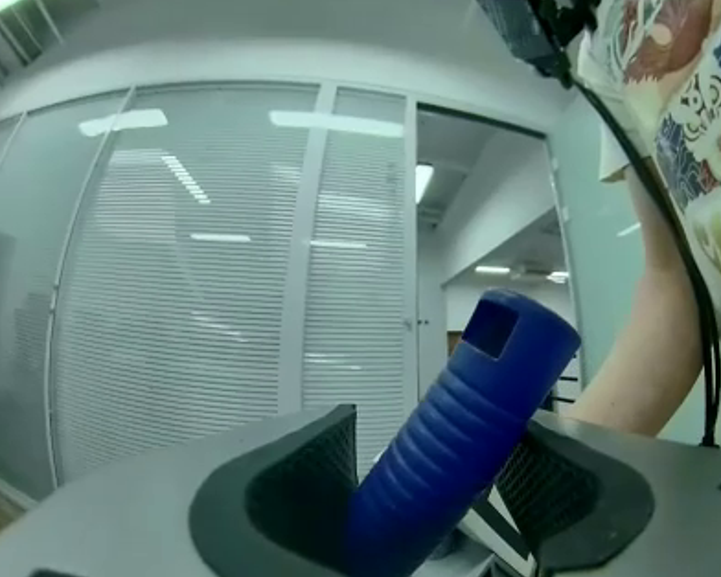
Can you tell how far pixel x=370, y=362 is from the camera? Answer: approx. 110.5 cm
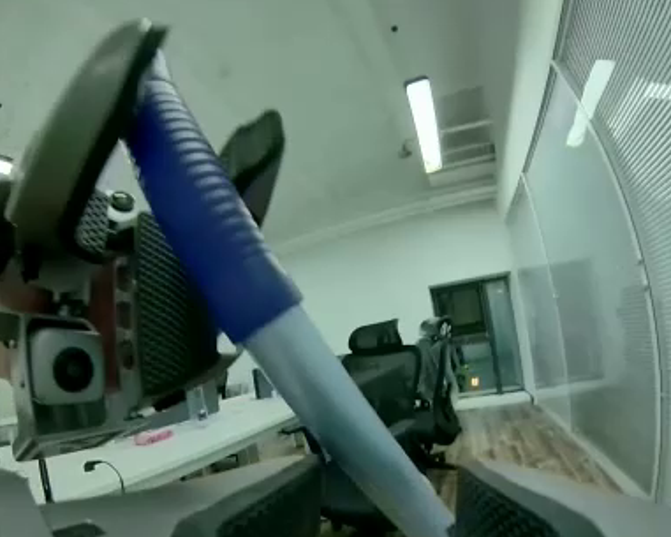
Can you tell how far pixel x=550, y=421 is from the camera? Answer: approx. 182.3 cm
